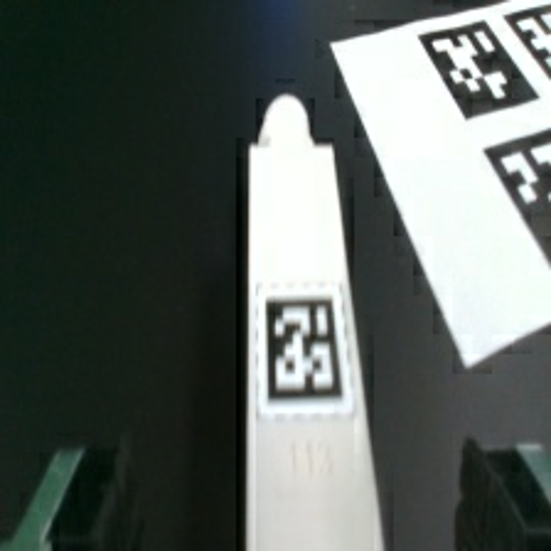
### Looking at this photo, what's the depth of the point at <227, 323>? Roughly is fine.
15 cm

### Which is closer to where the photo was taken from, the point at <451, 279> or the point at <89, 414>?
the point at <89, 414>

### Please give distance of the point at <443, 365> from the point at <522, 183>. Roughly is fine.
8 cm

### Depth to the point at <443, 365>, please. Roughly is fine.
14 cm

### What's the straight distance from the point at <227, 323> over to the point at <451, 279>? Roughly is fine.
9 cm

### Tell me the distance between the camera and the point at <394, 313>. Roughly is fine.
15 cm

